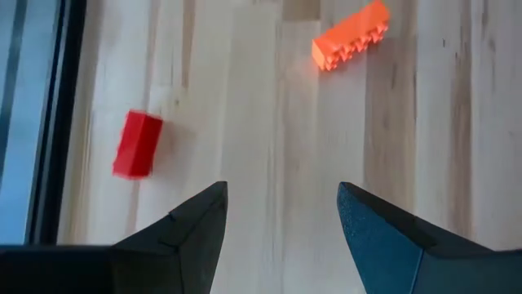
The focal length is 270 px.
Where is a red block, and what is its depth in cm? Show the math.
Location: (142, 130)
Endpoints: (129, 178), (146, 114)
Span in pixels = √((146 − 129)² + (178 − 114)²) = 66 px
Real span ≈ 6.3 cm
Depth = focal length × real span ÷ span in pixels = 270 × 6.3 ÷ 66 = 25.8 cm
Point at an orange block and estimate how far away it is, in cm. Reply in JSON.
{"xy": [360, 31], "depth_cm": 21.6}
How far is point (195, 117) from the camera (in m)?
0.27
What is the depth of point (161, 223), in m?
0.07
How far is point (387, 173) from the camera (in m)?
0.23
